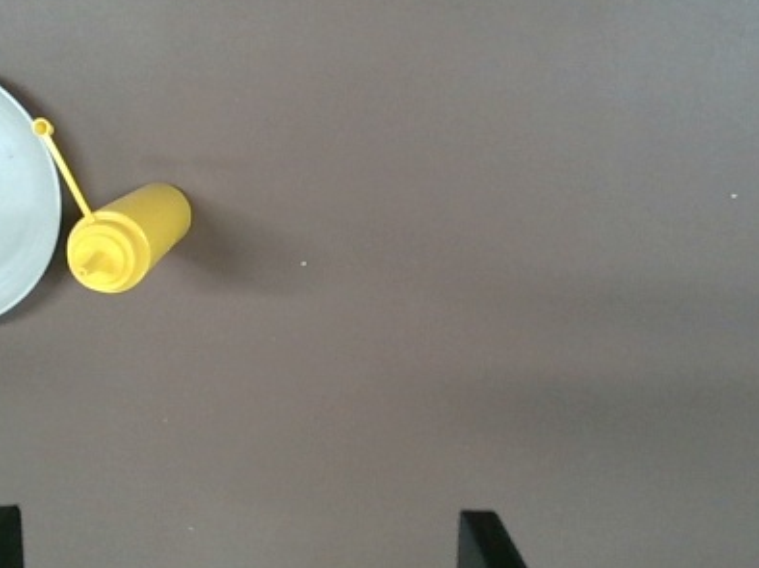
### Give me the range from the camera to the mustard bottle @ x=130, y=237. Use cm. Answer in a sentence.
I'd estimate 41.5 centimeters.

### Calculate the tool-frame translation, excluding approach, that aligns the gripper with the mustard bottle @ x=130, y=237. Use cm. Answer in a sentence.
The gripper should go 7.9 centimeters to the left and 4.0 centimeters up.

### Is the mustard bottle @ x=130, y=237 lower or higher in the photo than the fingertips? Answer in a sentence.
The mustard bottle @ x=130, y=237 is higher in the photo.

